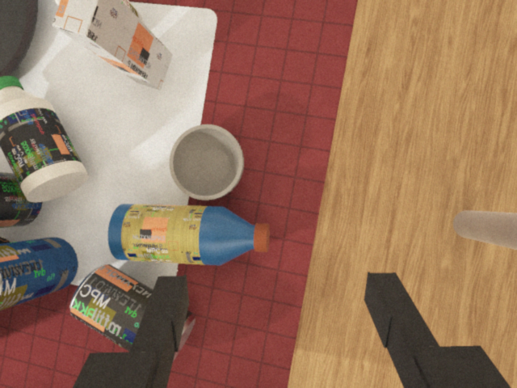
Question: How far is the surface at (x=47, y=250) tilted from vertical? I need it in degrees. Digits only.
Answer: 0

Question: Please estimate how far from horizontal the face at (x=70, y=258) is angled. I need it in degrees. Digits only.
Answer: 90

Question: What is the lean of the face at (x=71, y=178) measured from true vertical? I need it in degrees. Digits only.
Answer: 0

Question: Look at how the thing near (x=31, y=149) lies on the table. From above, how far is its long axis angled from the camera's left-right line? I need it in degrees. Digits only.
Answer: 60

